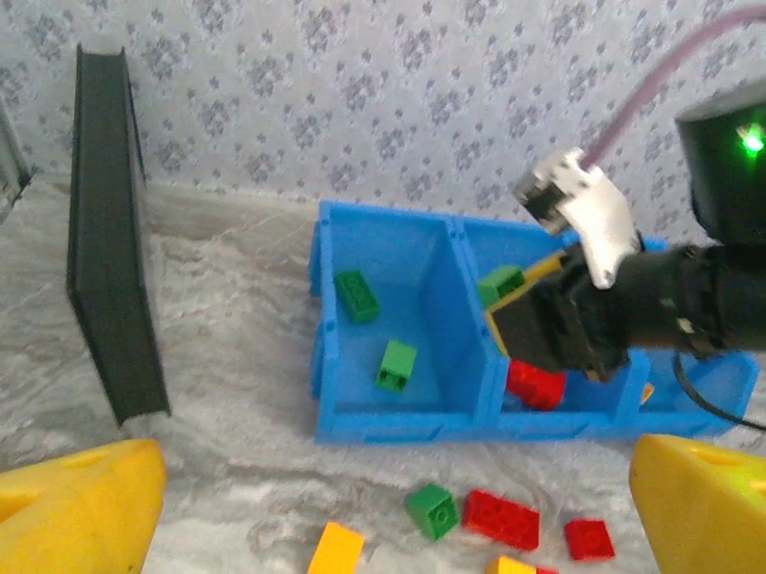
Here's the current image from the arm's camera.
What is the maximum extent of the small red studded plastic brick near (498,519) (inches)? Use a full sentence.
The length of the small red studded plastic brick near (498,519) is about 2.7 in.

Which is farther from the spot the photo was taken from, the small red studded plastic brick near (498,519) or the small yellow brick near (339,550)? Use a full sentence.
Ranking the small red studded plastic brick near (498,519) and the small yellow brick near (339,550) by depth, the farther comes out as the small red studded plastic brick.

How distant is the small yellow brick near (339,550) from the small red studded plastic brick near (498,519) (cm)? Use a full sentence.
The small yellow brick near (339,550) lies at a distance from the small red studded plastic brick near (498,519) of about 14.6 cm.

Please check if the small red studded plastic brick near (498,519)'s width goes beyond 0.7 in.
yes

